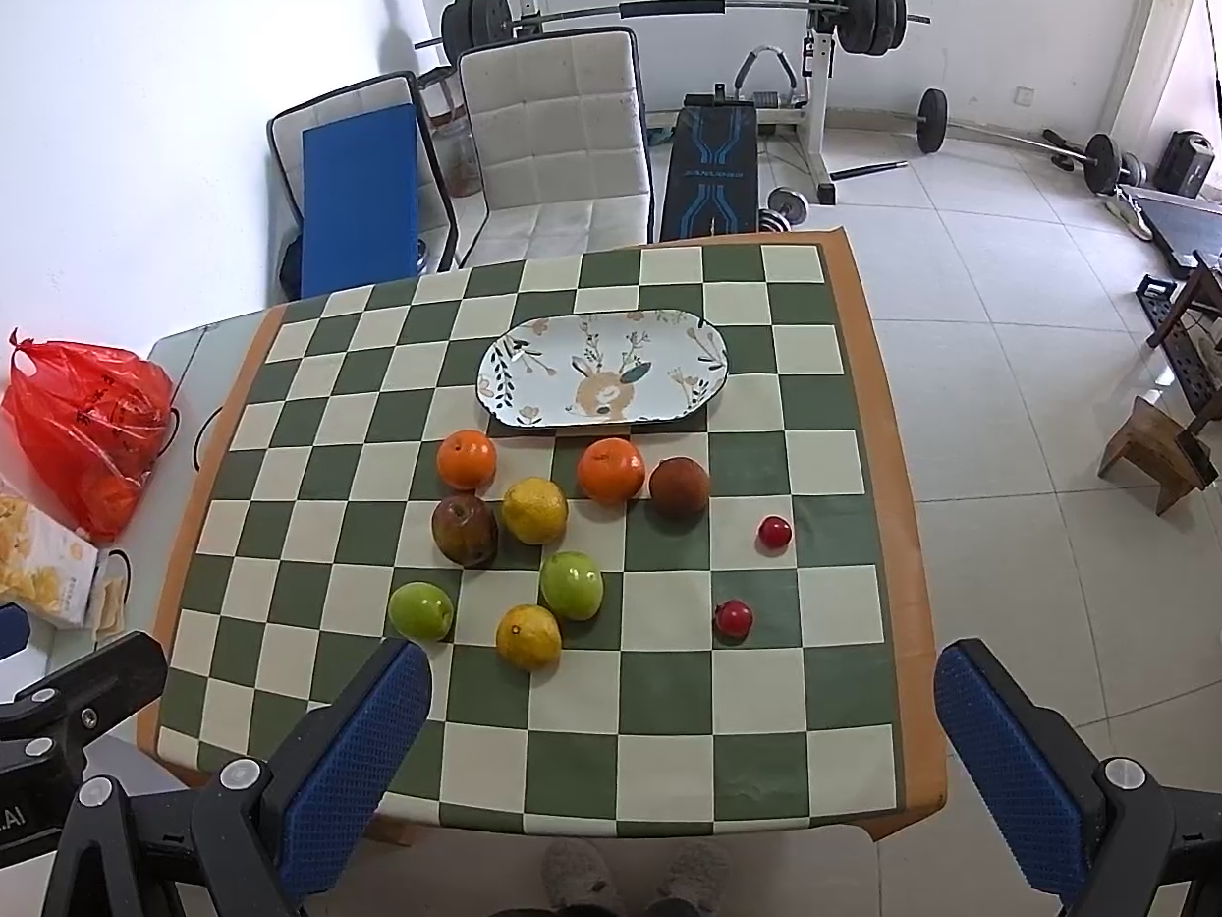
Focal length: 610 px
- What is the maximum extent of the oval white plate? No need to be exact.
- In the real world, the longest dimension of the oval white plate is about 28 centimeters.
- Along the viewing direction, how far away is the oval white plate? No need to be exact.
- The oval white plate lies at roughly 67 centimeters from the camera.
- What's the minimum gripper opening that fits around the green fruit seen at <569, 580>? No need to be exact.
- The real width of the green fruit seen at <569, 580> is roughly 5 centimeters.
